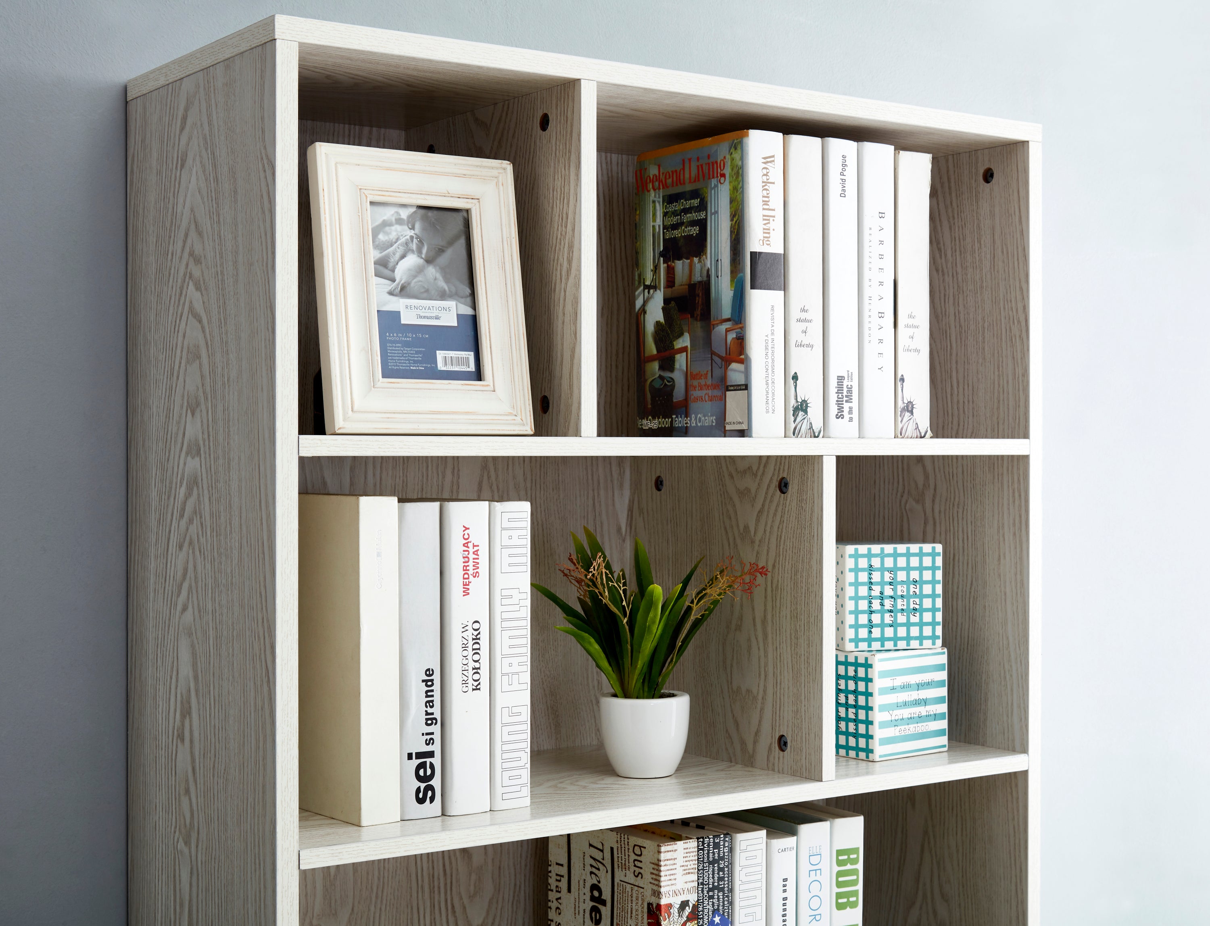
### Hey, how wide's the white ceramic pot at (645,734), in metres? Reply in plain English.
I'd put it at 0.08 m.

### open gripper how much for the teal grid patterned box at (891,703), in metres? Reply in plain English.
Roughly 0.10 m.

### What is the true length of the bookshelf top panel at (628,88), not its size in pixels, in metres? Reply in plain English.
I'd guess 0.78 m.

### I'd like the real length of the cream colored book at (350,658), please. Answer in metres. Reply in plain English.
About 0.26 m.

